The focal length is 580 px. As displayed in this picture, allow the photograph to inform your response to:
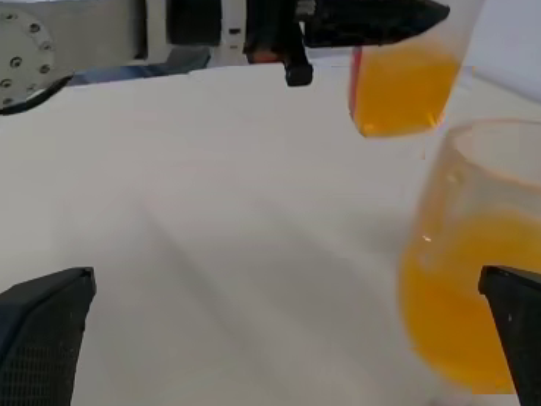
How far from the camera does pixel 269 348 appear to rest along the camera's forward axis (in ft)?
1.11

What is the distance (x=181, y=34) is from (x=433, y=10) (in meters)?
0.12

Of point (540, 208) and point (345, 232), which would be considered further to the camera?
point (345, 232)

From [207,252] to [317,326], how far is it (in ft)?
0.34

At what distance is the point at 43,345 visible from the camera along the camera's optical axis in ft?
0.25

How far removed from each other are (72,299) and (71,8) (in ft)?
0.58

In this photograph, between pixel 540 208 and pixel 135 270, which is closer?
pixel 540 208

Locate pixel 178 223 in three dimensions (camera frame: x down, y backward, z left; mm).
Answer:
(16, -448, 72)

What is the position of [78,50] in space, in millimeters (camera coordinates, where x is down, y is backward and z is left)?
(-65, -245, 82)

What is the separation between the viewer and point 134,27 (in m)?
0.25

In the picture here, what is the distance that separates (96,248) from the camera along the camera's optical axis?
1.332ft

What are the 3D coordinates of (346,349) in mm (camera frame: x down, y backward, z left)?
(87, -343, -45)

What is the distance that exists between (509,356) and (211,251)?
332 millimetres

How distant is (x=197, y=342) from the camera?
34.0 cm

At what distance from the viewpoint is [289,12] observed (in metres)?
0.26

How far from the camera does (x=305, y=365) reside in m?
0.33

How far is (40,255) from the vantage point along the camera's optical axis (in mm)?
393

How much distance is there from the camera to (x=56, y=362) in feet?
0.27

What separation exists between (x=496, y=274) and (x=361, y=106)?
24.1 cm

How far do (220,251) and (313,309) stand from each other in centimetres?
8.7
